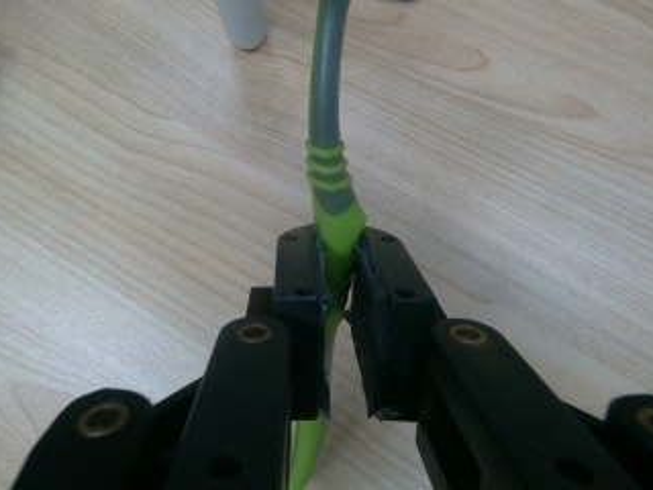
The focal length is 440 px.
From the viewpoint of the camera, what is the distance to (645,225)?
191mm

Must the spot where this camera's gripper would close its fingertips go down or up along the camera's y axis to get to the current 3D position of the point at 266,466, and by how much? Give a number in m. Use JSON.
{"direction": "down", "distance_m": 0.016}

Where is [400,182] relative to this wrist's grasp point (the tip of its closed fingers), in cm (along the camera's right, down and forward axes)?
(3.1, -3.5, 7.8)

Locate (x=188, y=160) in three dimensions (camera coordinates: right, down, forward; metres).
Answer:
(-0.060, -0.037, 0.189)

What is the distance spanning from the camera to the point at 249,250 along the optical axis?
0.599 feet

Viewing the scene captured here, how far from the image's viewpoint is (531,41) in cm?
20.5

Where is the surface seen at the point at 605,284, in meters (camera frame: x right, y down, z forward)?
(0.111, 0.016, 0.186)

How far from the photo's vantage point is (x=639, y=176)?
195 mm

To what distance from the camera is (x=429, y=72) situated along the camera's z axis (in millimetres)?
200

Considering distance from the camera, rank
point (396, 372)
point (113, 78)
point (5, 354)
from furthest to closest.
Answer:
point (113, 78) → point (5, 354) → point (396, 372)

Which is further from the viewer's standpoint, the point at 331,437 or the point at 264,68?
the point at 264,68

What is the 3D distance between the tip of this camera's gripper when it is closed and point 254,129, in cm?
10.4

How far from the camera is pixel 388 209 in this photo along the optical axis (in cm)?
18.8

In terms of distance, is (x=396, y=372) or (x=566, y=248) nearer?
(x=396, y=372)

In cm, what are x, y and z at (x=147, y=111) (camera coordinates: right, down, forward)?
(-8.0, -6.0, 19.2)

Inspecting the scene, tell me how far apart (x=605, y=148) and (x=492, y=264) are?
71mm

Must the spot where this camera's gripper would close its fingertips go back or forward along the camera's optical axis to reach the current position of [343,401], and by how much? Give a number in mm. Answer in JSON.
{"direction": "forward", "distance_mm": 61}

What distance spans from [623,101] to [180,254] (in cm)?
20.1

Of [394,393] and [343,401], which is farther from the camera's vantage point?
[343,401]

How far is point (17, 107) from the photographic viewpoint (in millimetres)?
190

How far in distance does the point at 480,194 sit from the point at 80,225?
17.0 cm

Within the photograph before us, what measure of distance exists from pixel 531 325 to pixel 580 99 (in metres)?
0.101

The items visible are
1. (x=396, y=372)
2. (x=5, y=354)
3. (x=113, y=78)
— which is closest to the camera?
(x=396, y=372)

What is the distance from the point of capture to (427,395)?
0.079 m

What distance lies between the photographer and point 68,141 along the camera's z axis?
18.8cm

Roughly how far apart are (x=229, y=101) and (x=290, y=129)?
3.1cm

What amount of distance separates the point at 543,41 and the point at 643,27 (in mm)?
44
